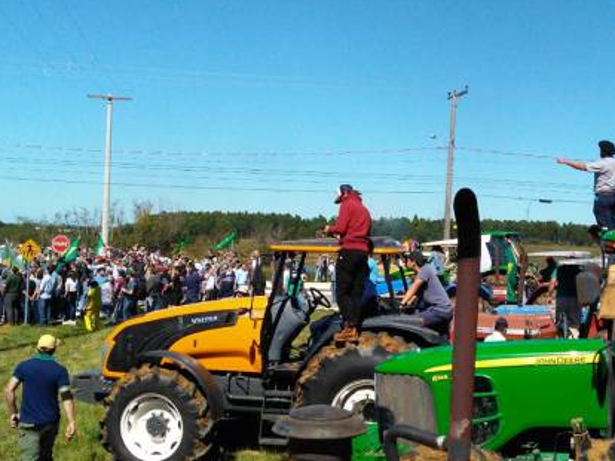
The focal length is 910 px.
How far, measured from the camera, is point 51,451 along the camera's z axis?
9053 mm

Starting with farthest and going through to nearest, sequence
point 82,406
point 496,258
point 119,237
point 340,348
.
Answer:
point 119,237 → point 496,258 → point 82,406 → point 340,348

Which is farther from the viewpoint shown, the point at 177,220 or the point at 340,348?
the point at 177,220

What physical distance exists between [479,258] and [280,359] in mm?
7834

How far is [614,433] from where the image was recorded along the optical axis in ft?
17.9

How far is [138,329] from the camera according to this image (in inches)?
437

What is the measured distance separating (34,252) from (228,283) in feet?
17.5

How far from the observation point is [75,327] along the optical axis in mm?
25272

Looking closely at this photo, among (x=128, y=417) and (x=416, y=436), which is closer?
(x=416, y=436)

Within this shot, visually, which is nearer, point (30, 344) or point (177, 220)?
point (30, 344)

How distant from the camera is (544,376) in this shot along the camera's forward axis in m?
6.63

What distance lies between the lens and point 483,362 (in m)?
6.83

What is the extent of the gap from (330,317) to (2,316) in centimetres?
1984

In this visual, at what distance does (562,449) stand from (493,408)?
588 millimetres

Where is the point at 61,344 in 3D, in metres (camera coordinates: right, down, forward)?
(-5.58, 2.57, 21.43)

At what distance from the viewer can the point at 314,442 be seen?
11.5 ft

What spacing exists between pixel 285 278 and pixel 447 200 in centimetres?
3024

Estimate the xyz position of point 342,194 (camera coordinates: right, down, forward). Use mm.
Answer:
(370, -384, 9596)

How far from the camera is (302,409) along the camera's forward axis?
3638 mm

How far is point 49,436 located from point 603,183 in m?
5.87

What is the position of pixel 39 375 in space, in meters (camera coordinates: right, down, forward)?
(-2.52, 1.36, 8.90)

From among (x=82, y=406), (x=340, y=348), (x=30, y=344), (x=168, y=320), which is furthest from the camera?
(x=30, y=344)

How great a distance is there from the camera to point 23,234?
76.2 meters
